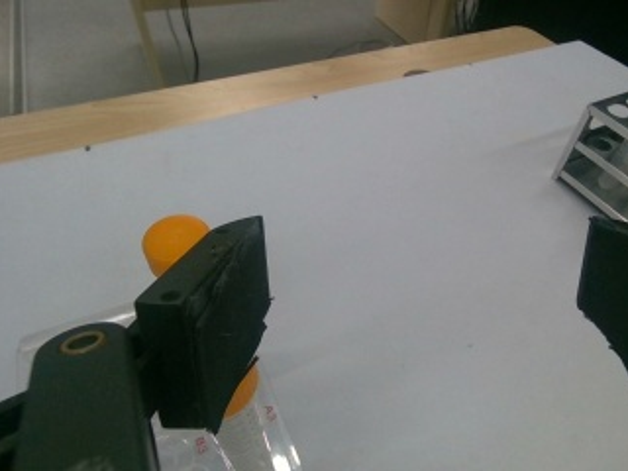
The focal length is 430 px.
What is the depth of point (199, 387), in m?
0.07
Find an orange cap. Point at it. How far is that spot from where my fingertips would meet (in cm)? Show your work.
Where the fingertips would meet: at (419, 260), depth ≈ 11.2 cm
Orange cap: at (177, 230), depth ≈ 13.5 cm
Forward = object depth - fingertip depth = 13.5 - 11.2 = 2.3 cm
Right of the fingertips ≈ -7.5 cm
Down from the fingertips ≈ -0.8 cm
Total distance = sqrt(forward^2 + right^2 + down^2) = sqrt(2.3^2 + (-7.5)^2 + (-0.8)^2) = 7.9 cm
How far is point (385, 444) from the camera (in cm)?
21.1
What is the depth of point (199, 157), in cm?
33.9
